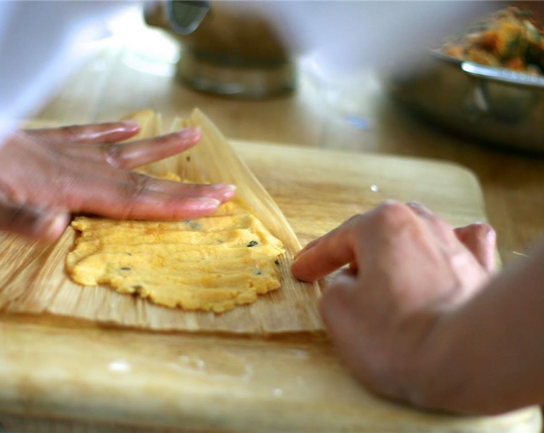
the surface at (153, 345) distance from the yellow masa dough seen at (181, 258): 3.0 inches
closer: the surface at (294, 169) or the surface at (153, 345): the surface at (153, 345)
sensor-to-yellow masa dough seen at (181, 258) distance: 23.2 inches
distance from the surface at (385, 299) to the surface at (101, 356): 5.7 inches
